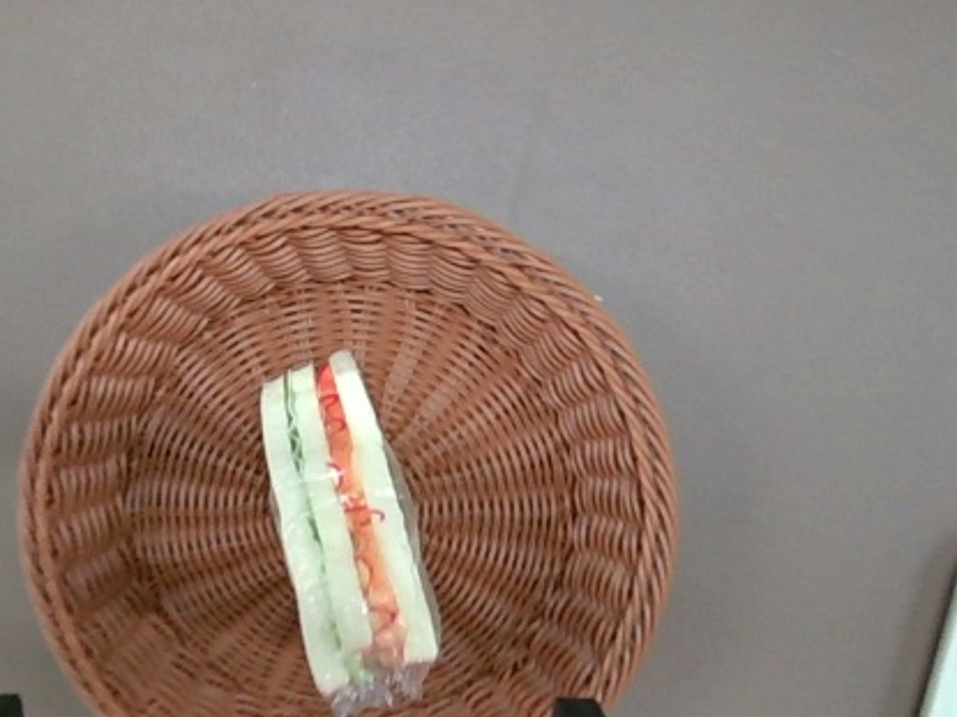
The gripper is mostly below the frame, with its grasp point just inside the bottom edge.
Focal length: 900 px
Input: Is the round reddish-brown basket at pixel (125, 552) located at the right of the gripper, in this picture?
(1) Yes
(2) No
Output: 2
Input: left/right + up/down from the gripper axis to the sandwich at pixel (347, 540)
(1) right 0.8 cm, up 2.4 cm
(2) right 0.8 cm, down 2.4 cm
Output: 2
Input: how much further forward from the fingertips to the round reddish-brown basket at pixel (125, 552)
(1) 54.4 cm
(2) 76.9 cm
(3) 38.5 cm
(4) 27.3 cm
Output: 4
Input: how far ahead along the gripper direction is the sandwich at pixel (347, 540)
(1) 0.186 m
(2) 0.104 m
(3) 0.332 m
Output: 1
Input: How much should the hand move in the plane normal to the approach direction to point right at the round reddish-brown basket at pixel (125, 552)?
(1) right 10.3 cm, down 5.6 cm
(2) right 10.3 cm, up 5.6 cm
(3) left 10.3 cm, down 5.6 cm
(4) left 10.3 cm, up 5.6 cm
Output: 3
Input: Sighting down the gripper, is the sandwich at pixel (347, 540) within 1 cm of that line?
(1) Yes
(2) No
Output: 2
